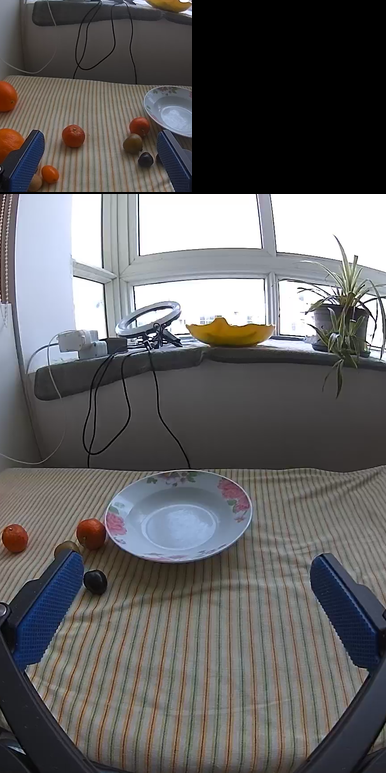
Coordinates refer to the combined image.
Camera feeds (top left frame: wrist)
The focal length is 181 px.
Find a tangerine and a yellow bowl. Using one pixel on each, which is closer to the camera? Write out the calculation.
Tangerine: pixel (73, 135), depth ≈ 28.1 cm
Yellow bowl: pixel (166, 1), depth ≈ 52.1 cm
Compare the depths: 28.1 < 52.1
Answer: tangerine
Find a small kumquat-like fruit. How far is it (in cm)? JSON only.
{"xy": [50, 174], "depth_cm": 22.0}
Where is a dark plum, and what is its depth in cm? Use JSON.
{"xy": [146, 159], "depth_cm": 25.5}
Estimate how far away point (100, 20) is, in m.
0.542
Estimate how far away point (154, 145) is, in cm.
30.4
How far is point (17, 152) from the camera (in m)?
0.084
